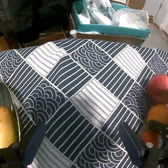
- depth to the surface at (115, 6): 49.5 centimetres.
- sensor-to-teal box located at (110, 29) distance: 37.2 centimetres.
- the teal box located at (110, 29) ↔ the mango located at (1, 127) distance: 44.2 centimetres.
- distance camera to the mango located at (1, 127): 10.5 centimetres.
- the surface at (138, 133) depth value: 17.7 centimetres.
- the surface at (159, 84) depth value: 17.2 centimetres.
